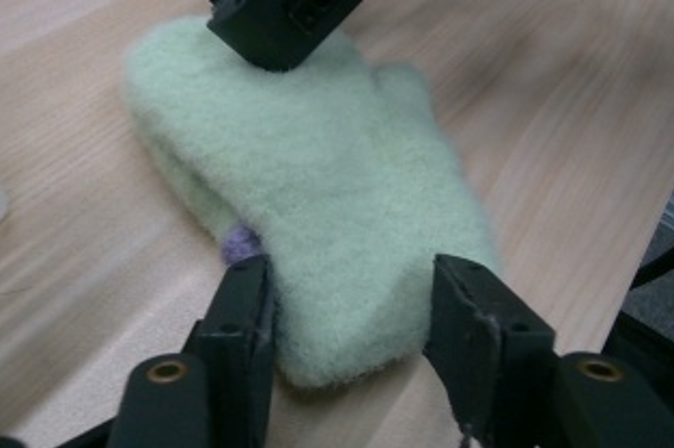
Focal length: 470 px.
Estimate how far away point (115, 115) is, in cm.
13.6
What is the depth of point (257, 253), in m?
0.09
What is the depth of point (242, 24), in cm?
9.6
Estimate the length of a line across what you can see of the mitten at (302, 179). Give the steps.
Physical span ≈ 6.4 cm
Edge pixels: (211, 236), (430, 102)
Span in pixels = √((430 − 211)² + (236 − 102)²) = 257 px
